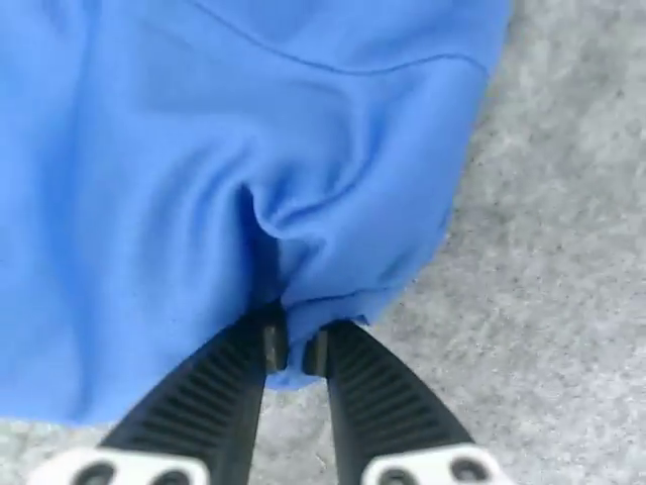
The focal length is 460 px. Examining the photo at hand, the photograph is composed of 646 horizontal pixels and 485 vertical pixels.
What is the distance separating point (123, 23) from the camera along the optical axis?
0.370 feet

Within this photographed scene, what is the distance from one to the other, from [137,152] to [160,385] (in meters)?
0.060

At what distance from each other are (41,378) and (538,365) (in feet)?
0.518

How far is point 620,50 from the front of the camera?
0.126 meters

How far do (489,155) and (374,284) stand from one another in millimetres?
50

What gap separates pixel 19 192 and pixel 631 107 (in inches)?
6.76

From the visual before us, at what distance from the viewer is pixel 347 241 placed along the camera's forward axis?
0.121 metres

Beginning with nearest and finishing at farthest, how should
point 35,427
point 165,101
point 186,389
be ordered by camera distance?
point 186,389
point 165,101
point 35,427

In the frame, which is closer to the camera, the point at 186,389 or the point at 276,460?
the point at 186,389

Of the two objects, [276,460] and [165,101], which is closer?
[165,101]

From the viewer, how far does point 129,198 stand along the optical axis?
0.123 m

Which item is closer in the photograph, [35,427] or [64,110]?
[64,110]

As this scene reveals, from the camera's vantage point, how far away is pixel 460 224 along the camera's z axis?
14.0cm

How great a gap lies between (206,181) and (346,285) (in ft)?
0.155

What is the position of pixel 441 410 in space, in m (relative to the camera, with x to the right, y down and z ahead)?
(0.024, 0.033, 0.090)

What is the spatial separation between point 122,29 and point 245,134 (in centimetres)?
3.9

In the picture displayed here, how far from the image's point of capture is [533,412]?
0.164 meters

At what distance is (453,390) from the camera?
0.159 metres

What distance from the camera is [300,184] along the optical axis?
0.391 ft

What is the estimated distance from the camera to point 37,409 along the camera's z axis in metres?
0.137

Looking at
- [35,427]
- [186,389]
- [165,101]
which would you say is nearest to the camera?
[186,389]

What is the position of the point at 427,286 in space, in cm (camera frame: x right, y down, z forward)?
(3.5, 1.5, 14.6)

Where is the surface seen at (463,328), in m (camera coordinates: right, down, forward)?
(0.048, 0.030, 0.152)
